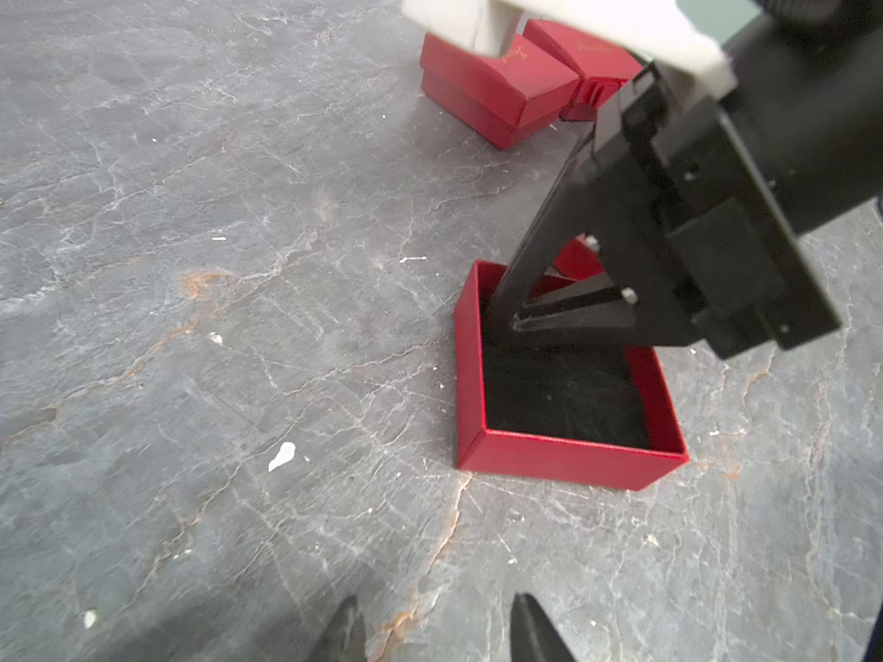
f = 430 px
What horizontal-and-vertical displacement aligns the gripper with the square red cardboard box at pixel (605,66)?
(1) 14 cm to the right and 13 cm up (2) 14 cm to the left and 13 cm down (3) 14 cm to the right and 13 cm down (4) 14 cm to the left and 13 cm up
1

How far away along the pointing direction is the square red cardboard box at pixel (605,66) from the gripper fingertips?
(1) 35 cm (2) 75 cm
1

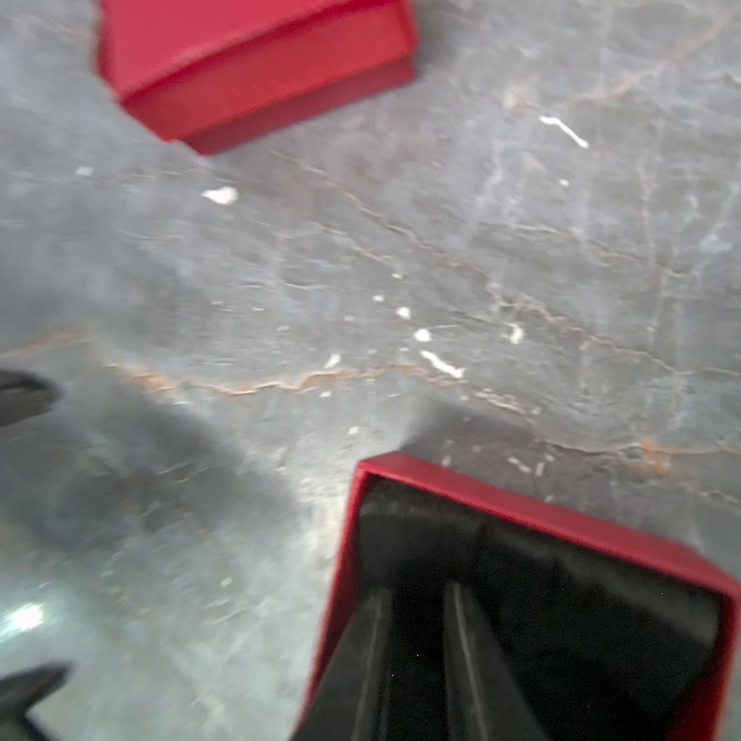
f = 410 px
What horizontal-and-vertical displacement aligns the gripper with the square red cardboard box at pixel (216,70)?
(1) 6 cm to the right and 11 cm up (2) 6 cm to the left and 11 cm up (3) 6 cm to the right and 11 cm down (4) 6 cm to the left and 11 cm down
2

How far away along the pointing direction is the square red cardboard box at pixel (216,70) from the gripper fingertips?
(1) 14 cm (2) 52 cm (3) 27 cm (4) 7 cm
4

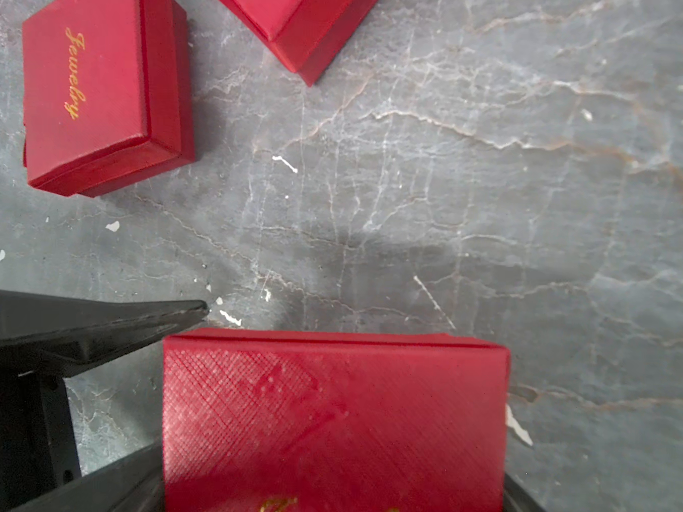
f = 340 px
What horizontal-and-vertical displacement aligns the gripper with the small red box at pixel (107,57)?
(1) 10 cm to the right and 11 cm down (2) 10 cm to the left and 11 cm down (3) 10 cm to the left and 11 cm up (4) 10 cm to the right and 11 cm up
3

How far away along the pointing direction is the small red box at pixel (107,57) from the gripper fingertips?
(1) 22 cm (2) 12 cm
2

